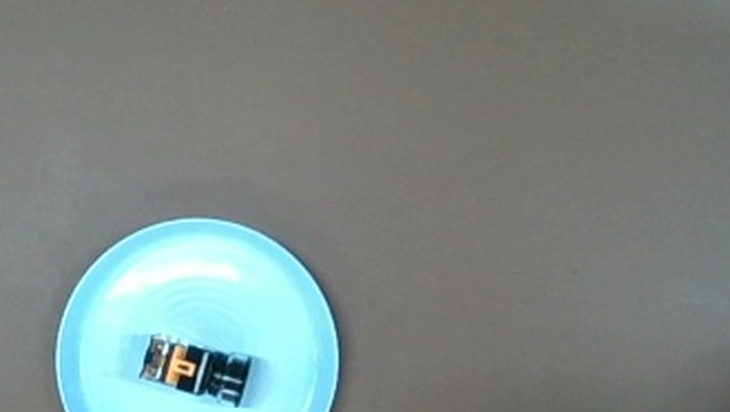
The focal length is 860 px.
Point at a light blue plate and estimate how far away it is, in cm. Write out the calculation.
Position in the image: (213, 284)
Edges: (56, 361), (337, 361)
Apparent span = 337 − 56 = 281 px
True span ≈ 18.6 cm
Depth = focal length × true span / apparent span = 860 × 18.6 / 281 = 56.9 cm
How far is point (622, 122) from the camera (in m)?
0.576
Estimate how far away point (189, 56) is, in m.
0.583
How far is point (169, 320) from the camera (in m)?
0.577
